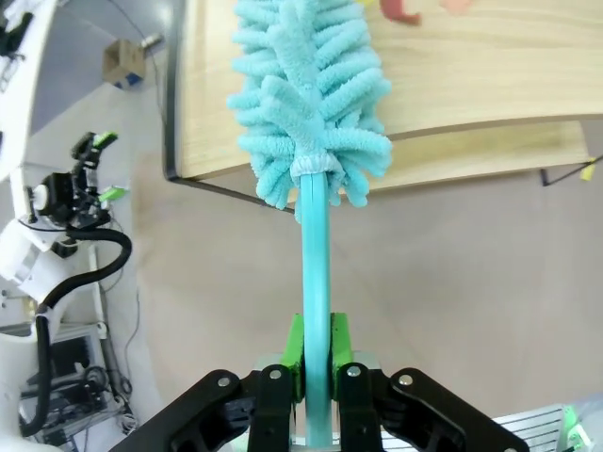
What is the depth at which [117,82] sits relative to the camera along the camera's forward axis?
69.76 inches

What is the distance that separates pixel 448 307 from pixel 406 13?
43.5cm

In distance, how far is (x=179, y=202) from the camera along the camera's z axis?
64.9 cm

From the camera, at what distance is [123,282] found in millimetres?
1815

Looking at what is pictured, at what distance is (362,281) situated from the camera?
0.538m

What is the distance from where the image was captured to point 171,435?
0.078m

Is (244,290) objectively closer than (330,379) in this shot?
No

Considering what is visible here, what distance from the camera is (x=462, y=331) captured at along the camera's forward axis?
486mm

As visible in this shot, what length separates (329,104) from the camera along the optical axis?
124 mm

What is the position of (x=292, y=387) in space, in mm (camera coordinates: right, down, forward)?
(-2, 50, 103)

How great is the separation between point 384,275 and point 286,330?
0.194 meters

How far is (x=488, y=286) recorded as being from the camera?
47.6 cm

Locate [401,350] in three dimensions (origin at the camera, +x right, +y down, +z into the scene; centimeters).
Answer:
(16.6, 19.1, 51.6)

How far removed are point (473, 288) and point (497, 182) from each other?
17.4 cm

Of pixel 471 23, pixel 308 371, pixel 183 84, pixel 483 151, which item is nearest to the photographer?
pixel 308 371

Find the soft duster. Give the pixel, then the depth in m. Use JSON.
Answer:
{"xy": [307, 104], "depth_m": 0.122}

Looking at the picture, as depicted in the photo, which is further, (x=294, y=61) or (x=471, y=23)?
(x=471, y=23)

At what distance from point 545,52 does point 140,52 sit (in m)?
2.261
